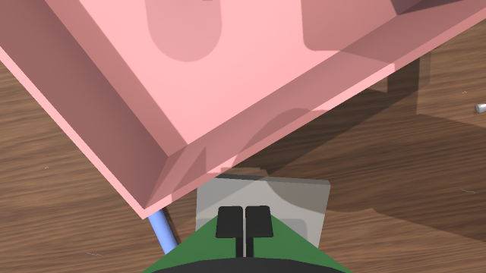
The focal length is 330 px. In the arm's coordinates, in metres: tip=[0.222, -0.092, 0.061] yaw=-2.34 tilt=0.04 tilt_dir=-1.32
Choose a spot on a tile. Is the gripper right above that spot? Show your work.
Tile: pixel (274, 192)
Spot straight below the gripper: (239, 133)
Offset right in the picture: about 0.021 m
Offset up in the picture: about -0.036 m
Picture right, in the arm's axes = (cos(yaw), sin(yaw)) = (cos(-2.34), sin(-2.34)) = (-0.696, -0.718)
Picture up, in the arm's axes = (-sin(yaw), cos(yaw)) = (0.718, -0.696)
Move = offset right * picture right + offset up * picture up = 0.021 * (-0.696, -0.718) + (-0.036) * (0.718, -0.696) = (-0.040, 0.010) m
Goal = tip + move = (0.222, -0.092) + (-0.040, 0.010) = (0.182, -0.082) m
Distance to move = sqrt((-0.040)^2 + 0.010^2) = 0.041 m
Lined up (within 0.02 m)? 0.041 >= 0.02, so no
